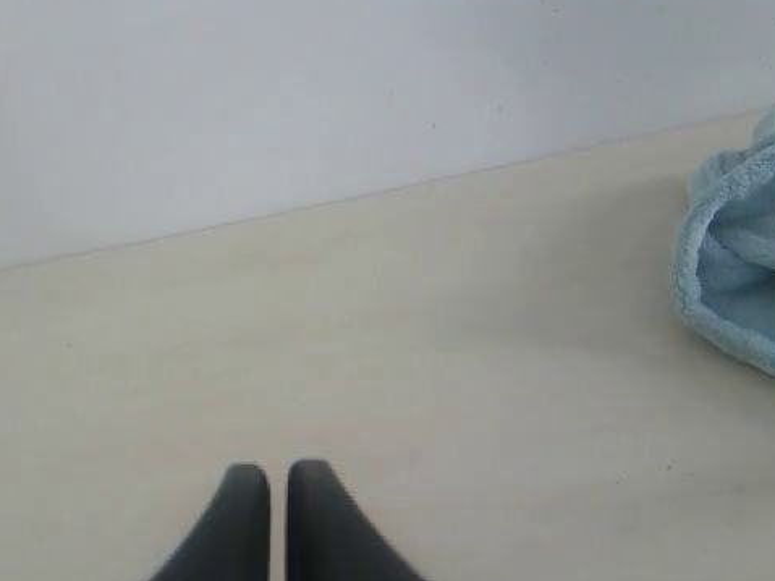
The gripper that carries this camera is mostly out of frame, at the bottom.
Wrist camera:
gripper advance to level with the towel at (735, 271) (cm) = 31.0
lateral correction for the towel at (735, 271) = right
